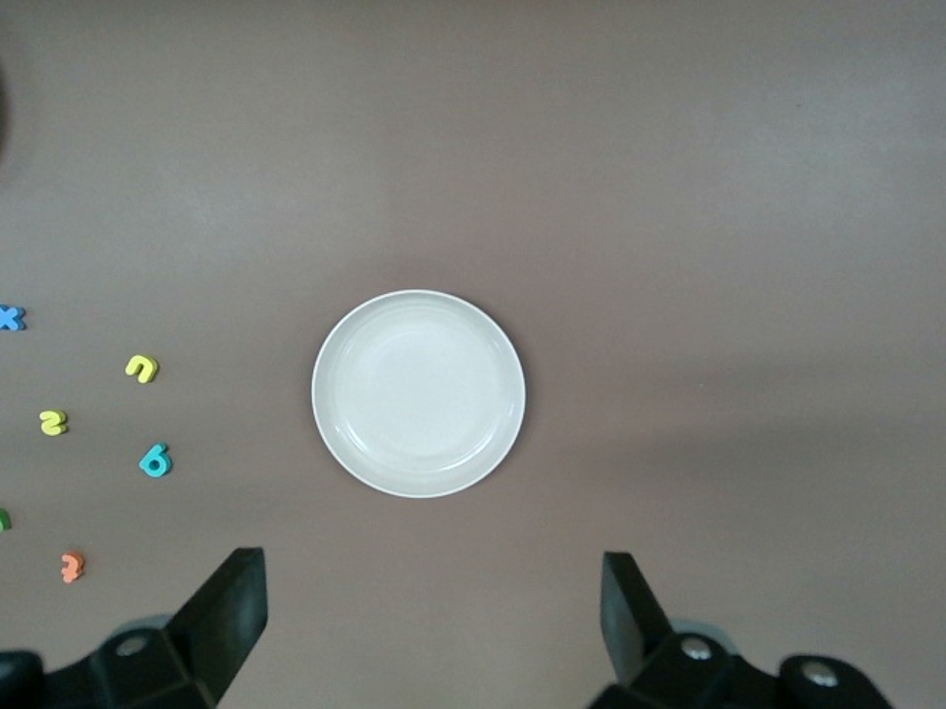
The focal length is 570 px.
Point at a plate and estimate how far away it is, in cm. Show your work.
Location: (419, 383)
Opposite edges: (312, 393), (523, 393)
Span in pixels = 523 − 312 = 211 px
Actual span ≈ 19.9 cm
Distance from the camera = focal length × actual span ÷ span in pixels = 570 × 19.9 ÷ 211 = 53.8 cm
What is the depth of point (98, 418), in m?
0.571
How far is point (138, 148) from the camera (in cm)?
52.8
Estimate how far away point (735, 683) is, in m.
0.099
